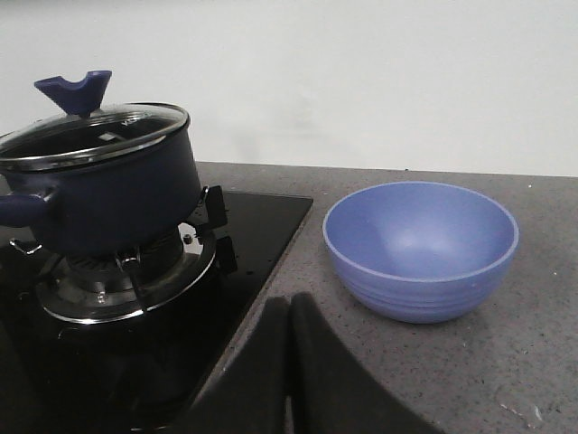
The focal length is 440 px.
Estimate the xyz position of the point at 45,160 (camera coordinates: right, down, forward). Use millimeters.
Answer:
(-187, -36, 338)

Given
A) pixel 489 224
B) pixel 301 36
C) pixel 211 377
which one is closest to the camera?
pixel 211 377

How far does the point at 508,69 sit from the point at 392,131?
0.494 ft

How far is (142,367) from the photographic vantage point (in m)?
0.347

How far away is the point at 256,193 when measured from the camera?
0.594m

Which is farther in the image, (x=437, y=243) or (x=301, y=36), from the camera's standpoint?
(x=301, y=36)

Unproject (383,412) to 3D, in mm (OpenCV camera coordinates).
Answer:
(13, 30, 65)

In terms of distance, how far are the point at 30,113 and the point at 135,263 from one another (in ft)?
1.738

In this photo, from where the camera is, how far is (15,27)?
686 mm

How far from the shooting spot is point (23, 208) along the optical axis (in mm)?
335

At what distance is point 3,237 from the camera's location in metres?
0.558

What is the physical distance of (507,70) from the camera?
519mm

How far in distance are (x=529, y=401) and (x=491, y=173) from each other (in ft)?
1.164

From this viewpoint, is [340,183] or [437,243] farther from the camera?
[340,183]

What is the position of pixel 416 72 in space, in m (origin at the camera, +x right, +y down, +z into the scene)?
(0.153, -0.166, 0.548)

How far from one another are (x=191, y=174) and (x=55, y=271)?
0.568 ft

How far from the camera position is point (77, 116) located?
0.401 meters

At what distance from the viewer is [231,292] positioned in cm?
41.6

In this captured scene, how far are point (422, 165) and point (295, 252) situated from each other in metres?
0.245

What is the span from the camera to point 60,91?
1.236 feet

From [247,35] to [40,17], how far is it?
333 millimetres

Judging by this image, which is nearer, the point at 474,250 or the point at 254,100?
the point at 474,250

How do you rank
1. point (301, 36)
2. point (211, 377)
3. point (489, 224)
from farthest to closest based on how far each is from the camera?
point (301, 36) > point (489, 224) > point (211, 377)
